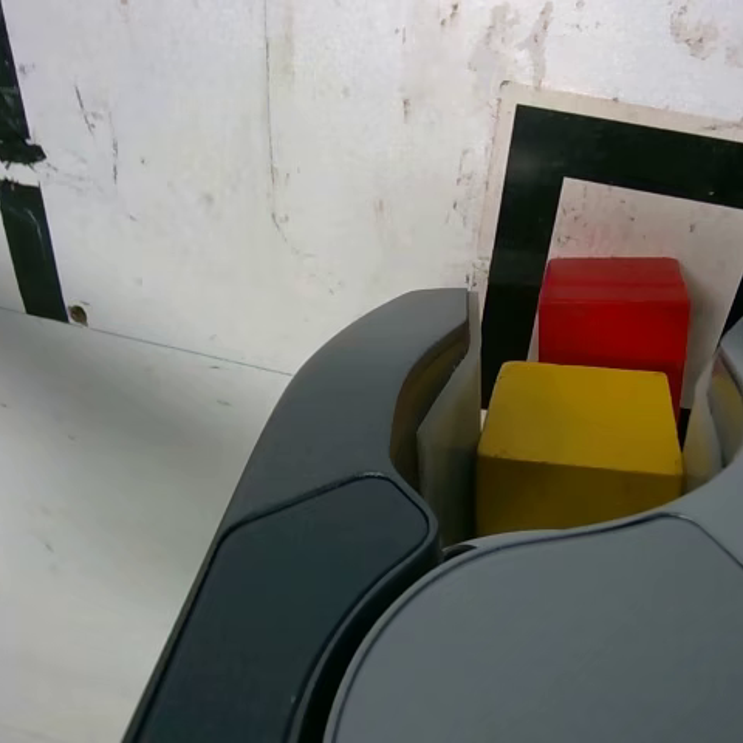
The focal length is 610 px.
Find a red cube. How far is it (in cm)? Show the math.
Location: (615, 324)
Opposite edges: (537, 324), (688, 339)
Apparent span = √((688 − 537)² + (339 − 324)²) = 152 px
True span ≈ 4.0 cm
Depth = focal length × true span / apparent span = 610 × 4.0 / 152 = 16.1 cm
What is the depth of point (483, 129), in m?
0.185
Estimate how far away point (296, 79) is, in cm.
18.9
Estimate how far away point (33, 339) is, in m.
0.257
